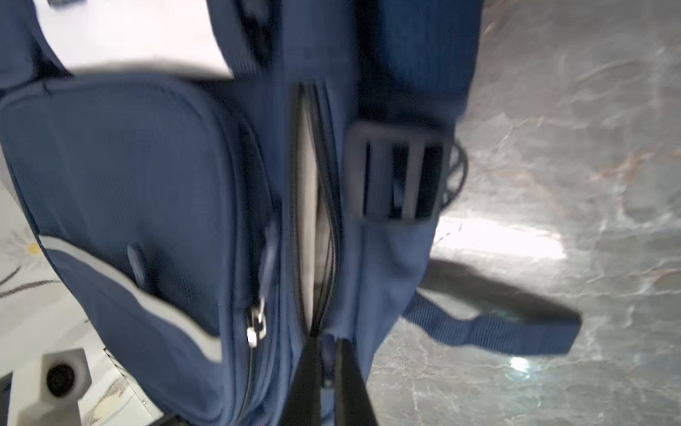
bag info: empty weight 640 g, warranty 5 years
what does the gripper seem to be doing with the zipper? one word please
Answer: zipping
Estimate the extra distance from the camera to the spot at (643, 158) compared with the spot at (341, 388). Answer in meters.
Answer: 0.029
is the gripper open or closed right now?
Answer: it looks closed or nearly closed, with its dark fingertips close together.
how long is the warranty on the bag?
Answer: the bag's warranty lasts 5 years.
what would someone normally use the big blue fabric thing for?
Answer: carrying belongings
